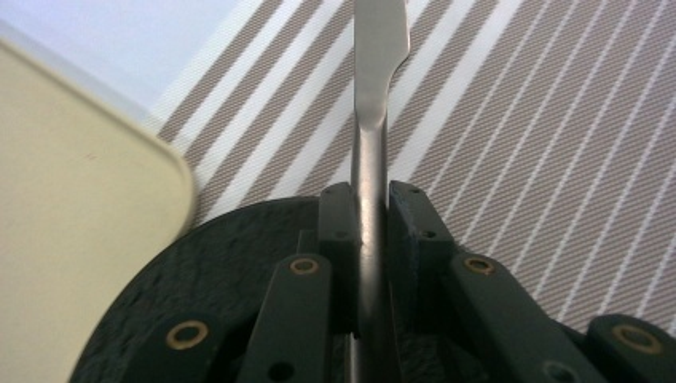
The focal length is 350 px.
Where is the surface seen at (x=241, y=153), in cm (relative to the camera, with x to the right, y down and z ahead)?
(-5.3, -2.0, 19.0)

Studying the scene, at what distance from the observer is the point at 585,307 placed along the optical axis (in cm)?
15.4

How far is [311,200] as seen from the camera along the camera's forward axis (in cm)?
15.5

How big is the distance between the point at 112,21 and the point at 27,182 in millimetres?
114

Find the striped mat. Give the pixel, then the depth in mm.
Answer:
[542,136], 174 mm

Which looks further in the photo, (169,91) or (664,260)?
(169,91)

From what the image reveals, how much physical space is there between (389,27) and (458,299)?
9.1 cm

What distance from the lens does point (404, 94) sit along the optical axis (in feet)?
0.617

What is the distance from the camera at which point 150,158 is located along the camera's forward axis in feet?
0.633

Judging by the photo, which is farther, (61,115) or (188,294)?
(61,115)

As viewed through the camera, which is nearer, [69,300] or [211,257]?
[211,257]

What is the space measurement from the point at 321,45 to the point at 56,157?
0.554ft

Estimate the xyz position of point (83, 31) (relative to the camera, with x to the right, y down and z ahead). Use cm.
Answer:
(-16.6, -10.5, 22.5)

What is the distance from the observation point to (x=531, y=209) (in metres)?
0.166

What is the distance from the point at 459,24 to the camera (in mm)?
195

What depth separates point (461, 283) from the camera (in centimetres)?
6.6

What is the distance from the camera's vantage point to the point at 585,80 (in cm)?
17.9
